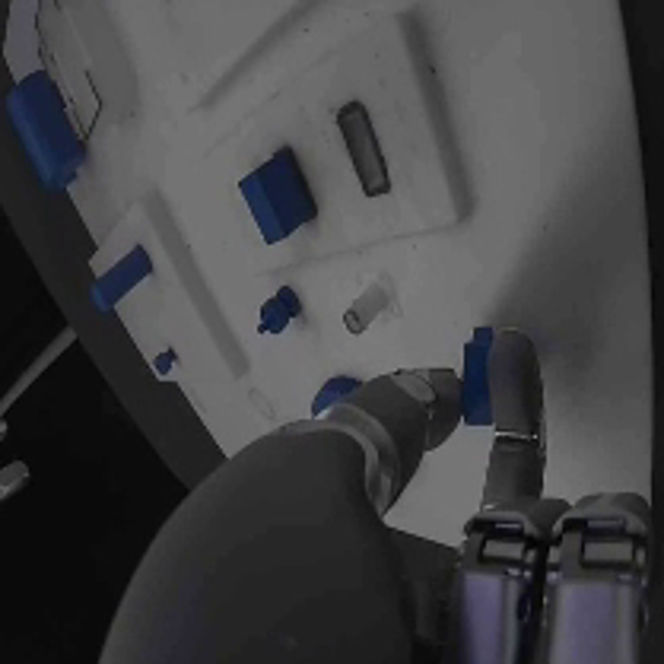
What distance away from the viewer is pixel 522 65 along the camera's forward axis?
9.9 cm

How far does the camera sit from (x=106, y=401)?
1483mm

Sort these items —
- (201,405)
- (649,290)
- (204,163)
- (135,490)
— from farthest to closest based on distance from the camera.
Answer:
(135,490) > (201,405) > (204,163) > (649,290)

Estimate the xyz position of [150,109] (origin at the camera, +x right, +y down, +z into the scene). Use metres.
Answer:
(-0.095, -0.094, 0.213)

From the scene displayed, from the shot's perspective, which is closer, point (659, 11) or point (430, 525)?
point (659, 11)

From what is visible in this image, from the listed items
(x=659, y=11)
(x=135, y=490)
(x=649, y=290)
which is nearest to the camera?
(x=659, y=11)

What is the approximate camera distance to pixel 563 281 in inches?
4.64

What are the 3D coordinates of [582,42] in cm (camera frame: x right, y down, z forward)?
(5.5, -5.9, 8.6)

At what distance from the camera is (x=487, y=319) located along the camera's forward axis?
0.472 ft

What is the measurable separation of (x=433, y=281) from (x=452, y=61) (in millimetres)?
62

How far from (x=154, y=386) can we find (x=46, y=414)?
118.3 cm

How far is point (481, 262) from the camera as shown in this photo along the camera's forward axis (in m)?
0.135

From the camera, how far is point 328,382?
0.221m

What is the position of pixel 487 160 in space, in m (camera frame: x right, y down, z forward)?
(0.043, -0.041, 0.118)

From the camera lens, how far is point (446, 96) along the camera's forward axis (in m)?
0.117

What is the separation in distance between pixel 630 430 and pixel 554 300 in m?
0.047

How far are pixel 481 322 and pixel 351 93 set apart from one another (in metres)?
0.075

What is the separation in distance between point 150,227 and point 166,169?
0.030 m

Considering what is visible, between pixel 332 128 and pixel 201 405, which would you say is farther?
pixel 201 405

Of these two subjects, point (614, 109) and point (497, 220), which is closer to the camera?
point (614, 109)

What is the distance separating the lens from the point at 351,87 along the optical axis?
0.126m

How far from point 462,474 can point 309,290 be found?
0.100 m

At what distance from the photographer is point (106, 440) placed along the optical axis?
1468 millimetres
